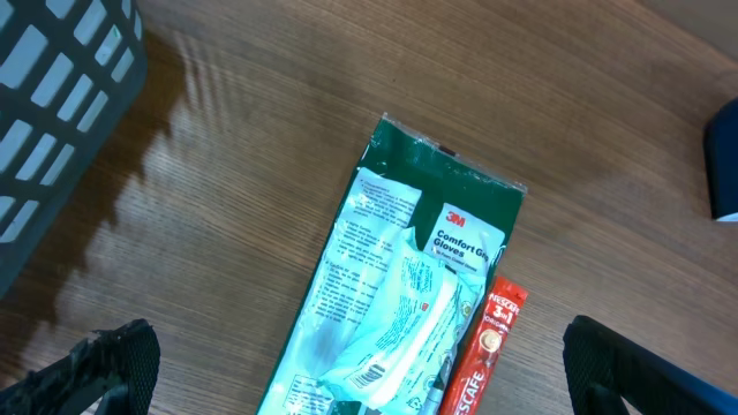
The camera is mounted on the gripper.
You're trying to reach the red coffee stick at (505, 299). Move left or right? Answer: Relative to my fingers, the red coffee stick at (505, 299) is on my right.
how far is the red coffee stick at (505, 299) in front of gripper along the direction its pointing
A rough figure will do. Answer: The axial distance from the jaws to the red coffee stick at (505, 299) is 0.17 m.
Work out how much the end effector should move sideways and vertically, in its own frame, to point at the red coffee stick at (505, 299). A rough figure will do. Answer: To line the gripper up with the red coffee stick at (505, 299) in its own frame, it should move 0.11 m to the right and 0.13 m down.
